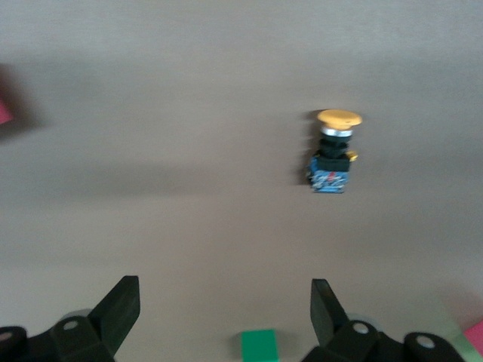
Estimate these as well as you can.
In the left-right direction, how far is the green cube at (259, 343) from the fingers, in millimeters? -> Right: 32 mm
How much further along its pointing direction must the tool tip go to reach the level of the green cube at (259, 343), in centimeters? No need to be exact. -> 23 cm
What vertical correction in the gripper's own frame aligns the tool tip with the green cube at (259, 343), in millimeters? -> Down: 183 mm
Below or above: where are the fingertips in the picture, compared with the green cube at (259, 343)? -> Above
